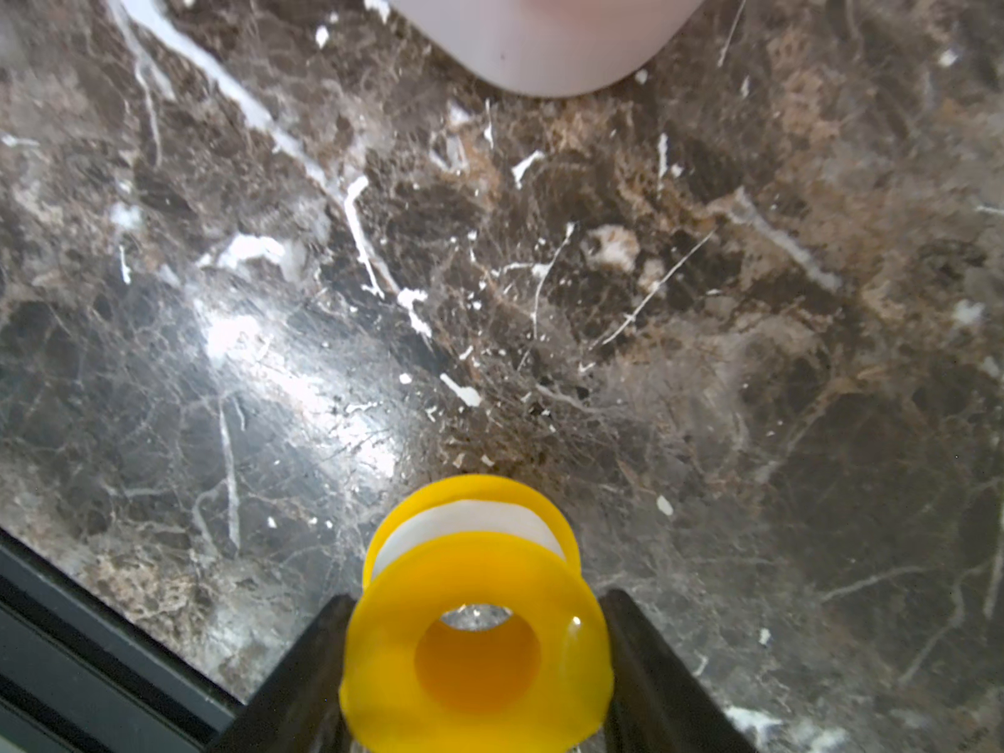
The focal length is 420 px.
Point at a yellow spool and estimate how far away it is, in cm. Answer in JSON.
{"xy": [511, 686], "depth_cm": 8.6}
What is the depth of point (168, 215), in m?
0.12
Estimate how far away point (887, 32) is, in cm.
11.7
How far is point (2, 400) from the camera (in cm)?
13.2
